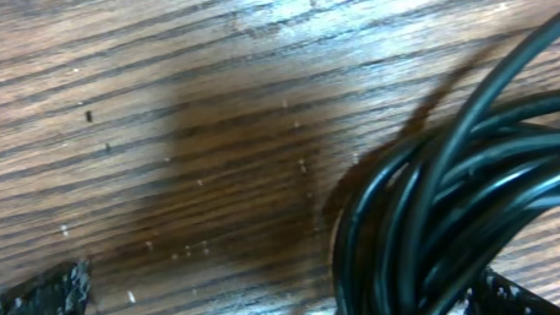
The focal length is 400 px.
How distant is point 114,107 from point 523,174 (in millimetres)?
93

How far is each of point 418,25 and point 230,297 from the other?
3.16 inches

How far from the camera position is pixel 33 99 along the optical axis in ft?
0.30

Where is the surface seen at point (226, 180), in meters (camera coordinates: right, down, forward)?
(-0.013, 0.006, 0.096)

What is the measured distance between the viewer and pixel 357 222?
3.68 inches

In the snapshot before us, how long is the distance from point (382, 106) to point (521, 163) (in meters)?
0.03

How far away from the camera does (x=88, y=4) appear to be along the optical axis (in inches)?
3.45

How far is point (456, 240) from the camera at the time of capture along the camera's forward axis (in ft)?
0.29

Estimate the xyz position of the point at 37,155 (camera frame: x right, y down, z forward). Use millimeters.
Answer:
(-57, -1, 93)

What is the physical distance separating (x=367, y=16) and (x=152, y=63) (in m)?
0.05

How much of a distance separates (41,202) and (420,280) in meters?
0.09

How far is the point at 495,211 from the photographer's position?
0.09 meters

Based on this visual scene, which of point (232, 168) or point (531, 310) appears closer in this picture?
point (531, 310)

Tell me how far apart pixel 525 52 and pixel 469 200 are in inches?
1.33

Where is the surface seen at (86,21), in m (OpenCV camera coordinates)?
(-0.043, -0.031, 0.088)

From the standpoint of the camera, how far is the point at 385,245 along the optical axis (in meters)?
0.09

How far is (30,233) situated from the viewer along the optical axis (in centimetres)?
9.7

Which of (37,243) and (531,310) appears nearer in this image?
(531,310)

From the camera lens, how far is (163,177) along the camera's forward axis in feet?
0.31

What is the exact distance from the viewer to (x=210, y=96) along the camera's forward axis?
92 millimetres

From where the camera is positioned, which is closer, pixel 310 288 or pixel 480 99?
pixel 480 99
